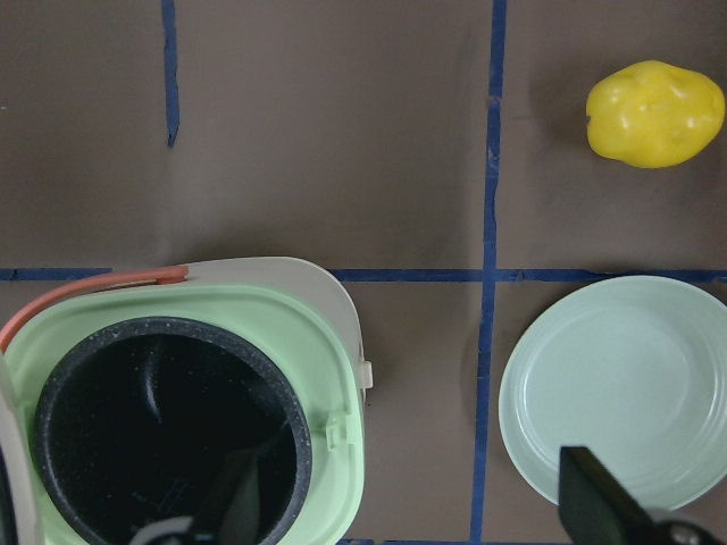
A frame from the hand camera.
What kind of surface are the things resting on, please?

A brown surface marked with blue tape

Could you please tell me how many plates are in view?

There is one plate in view.

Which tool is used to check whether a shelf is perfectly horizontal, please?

A spirit level

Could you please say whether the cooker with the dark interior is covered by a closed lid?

No, it is open and its dark interior can be seen.

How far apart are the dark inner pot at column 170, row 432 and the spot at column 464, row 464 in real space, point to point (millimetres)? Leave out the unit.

238

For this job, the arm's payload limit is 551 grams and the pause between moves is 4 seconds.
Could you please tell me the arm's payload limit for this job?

The payload limit is 551 grams.

